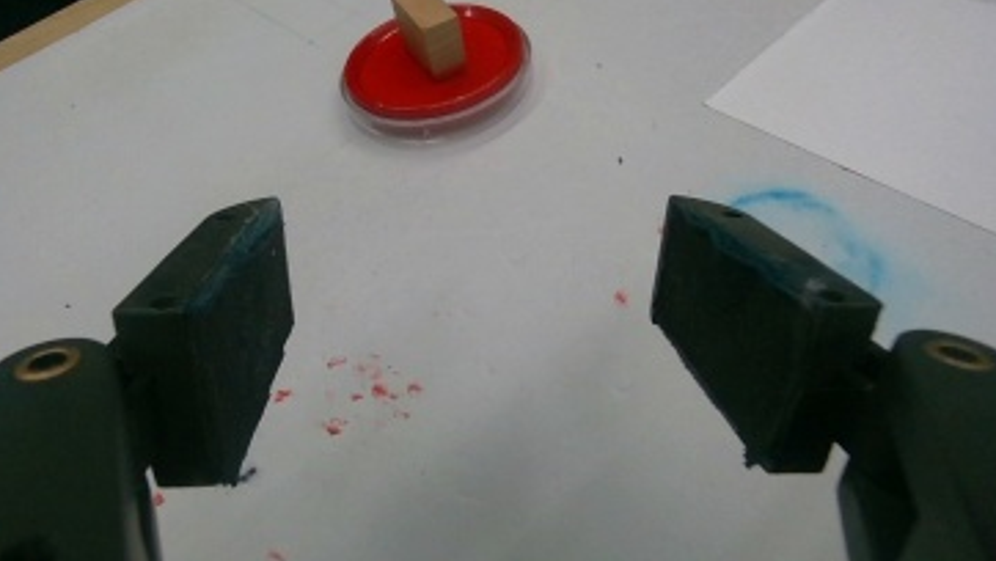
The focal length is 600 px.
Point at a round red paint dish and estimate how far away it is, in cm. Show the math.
Location: (416, 105)
Endpoints: (342, 95), (530, 52)
Size in pixels = √((530 − 342)² + (95 − 52)²) = 193 px
Physical size ≈ 7.8 cm
Distance from the camera = focal length × physical size ÷ size in pixels = 600 × 7.8 ÷ 193 = 24.2 cm
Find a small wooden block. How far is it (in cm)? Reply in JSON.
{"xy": [427, 20], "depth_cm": 22.1}
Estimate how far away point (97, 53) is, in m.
0.339
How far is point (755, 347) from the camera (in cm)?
8.5
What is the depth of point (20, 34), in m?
0.425
